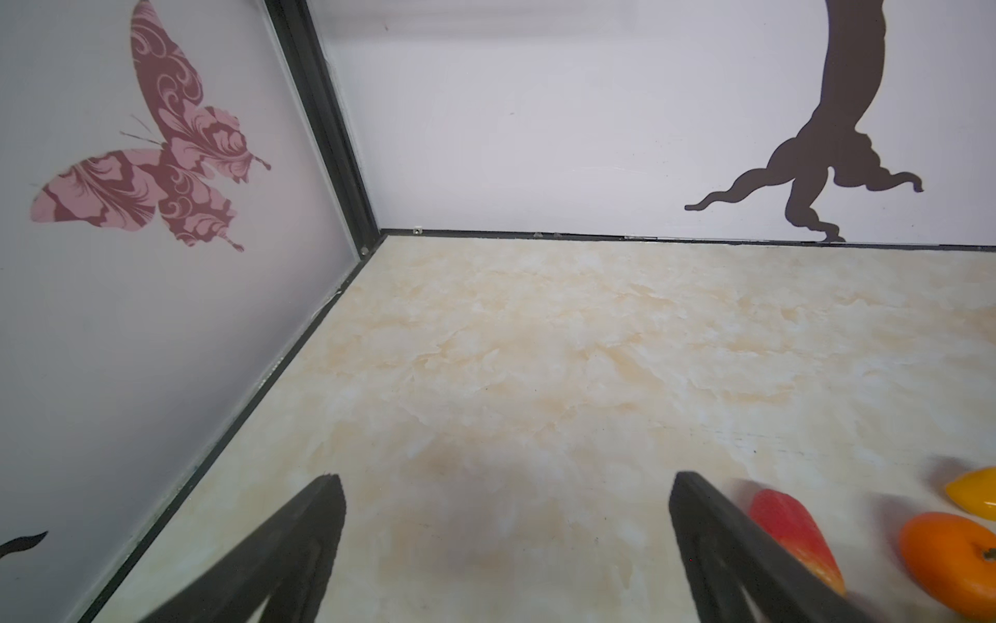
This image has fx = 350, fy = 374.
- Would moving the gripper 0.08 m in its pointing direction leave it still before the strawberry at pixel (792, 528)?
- no
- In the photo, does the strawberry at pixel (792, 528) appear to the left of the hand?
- no
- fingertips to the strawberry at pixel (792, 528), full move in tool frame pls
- 0.151 m to the right / 0.093 m down / 0.048 m forward
